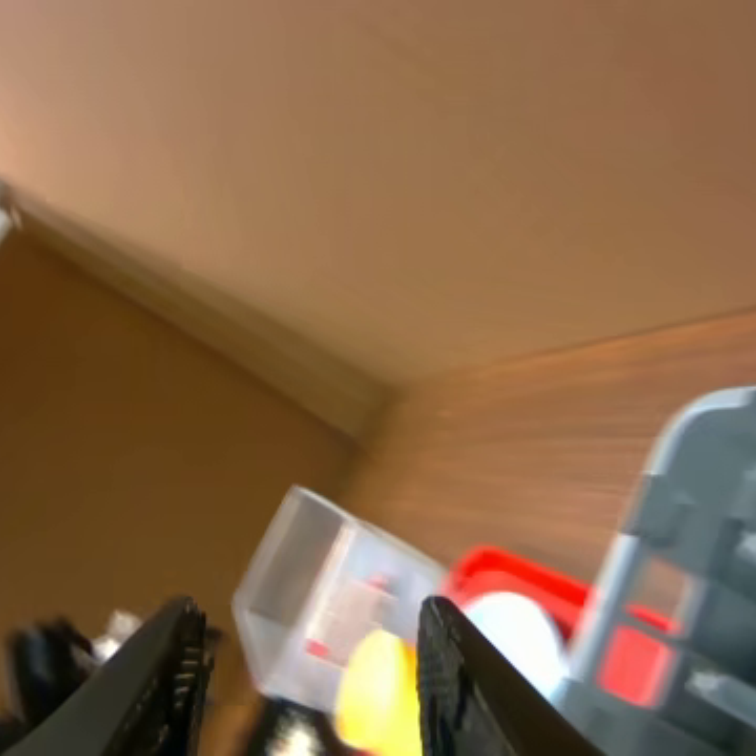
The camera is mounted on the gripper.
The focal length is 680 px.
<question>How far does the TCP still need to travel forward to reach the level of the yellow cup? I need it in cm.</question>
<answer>The forward distance from the fingertips along the approach axis to the yellow cup is 25.4 cm.</answer>
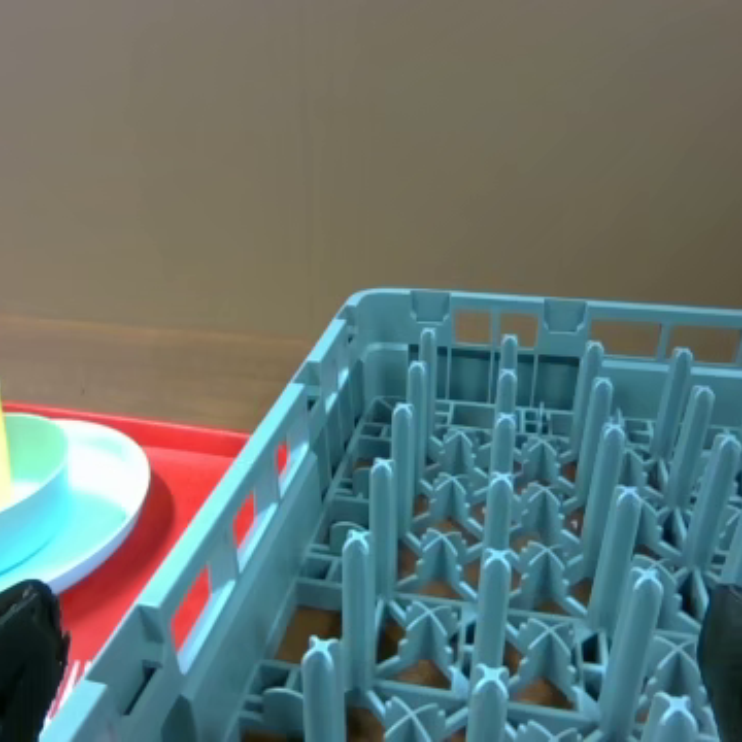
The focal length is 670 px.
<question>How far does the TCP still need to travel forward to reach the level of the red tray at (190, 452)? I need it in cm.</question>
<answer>The forward distance from the fingertips along the approach axis to the red tray is 33.0 cm.</answer>
